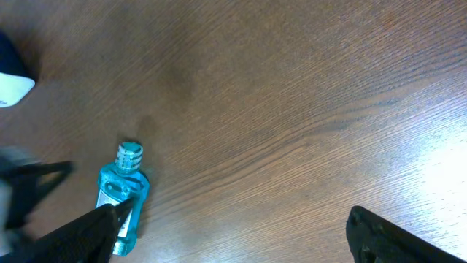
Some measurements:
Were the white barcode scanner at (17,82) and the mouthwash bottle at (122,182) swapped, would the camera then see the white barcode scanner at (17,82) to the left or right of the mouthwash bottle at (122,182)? Right
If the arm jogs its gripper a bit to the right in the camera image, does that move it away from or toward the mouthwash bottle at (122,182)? Away from
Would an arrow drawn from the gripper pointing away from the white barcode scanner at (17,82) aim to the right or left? Right
